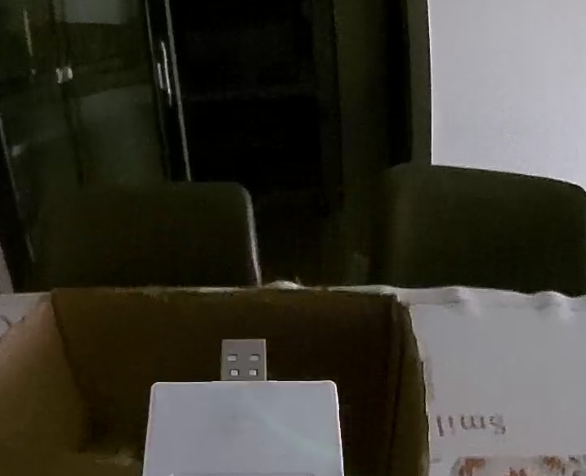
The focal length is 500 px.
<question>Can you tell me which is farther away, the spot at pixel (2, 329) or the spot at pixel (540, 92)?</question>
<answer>The spot at pixel (540, 92).</answer>
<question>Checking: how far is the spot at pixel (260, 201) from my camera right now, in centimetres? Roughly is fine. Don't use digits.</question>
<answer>One hundred sixty-six centimetres.</answer>
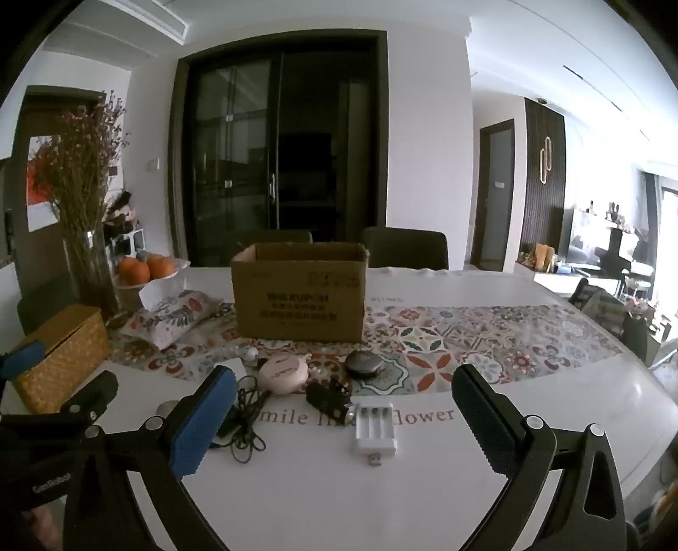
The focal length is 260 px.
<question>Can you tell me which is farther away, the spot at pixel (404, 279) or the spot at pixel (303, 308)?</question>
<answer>The spot at pixel (404, 279).</answer>
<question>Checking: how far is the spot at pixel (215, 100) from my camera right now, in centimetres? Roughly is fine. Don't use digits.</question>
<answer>One hundred thirty-six centimetres.</answer>
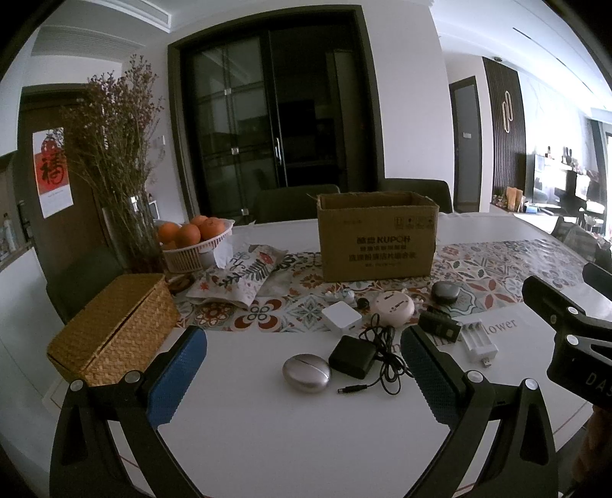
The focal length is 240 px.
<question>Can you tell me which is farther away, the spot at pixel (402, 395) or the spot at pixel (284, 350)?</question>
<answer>The spot at pixel (284, 350).</answer>
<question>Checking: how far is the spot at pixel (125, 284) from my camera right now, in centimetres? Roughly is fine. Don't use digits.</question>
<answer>Thirty-five centimetres.</answer>
